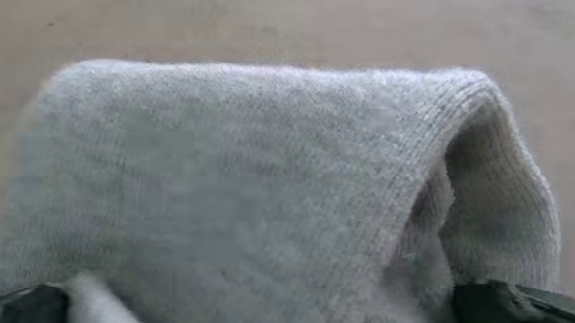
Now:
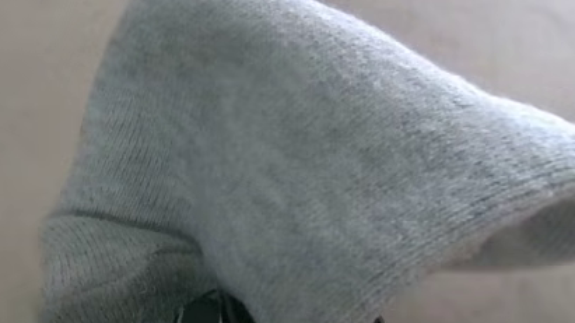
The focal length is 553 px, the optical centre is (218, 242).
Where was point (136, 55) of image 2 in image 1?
moved
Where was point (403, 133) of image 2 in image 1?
moved
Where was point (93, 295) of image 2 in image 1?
moved
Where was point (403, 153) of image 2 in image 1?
moved
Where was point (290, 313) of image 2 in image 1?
moved
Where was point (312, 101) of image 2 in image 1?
moved
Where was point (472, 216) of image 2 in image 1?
moved
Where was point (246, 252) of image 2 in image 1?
moved
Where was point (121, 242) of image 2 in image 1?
moved
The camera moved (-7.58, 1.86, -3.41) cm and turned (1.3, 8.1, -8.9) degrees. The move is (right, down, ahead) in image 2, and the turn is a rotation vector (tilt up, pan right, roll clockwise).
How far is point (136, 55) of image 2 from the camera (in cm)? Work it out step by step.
Match in image 1: it moved, so can't triangulate
Depth ≈ 10.0 cm
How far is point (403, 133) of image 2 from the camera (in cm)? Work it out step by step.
Match in image 1: it moved, so can't triangulate
Depth ≈ 6.7 cm
